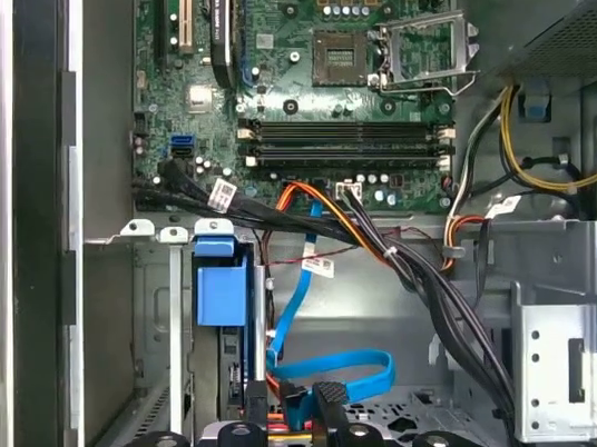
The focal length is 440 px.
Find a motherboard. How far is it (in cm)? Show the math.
Position in the image: (284, 70)
Edges: (135, 81), (446, 86)
Span in the image = sqrt((446 - 135)^2 + (86 - 81)^2) = 311 px
Physical span: about 23.6 cm
Distance from the camera = focal length * physical span / span in the image = 440 * 23.6 / 311 = 33.4 cm
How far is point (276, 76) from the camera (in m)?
0.338
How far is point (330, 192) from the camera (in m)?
0.327
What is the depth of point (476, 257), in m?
0.292
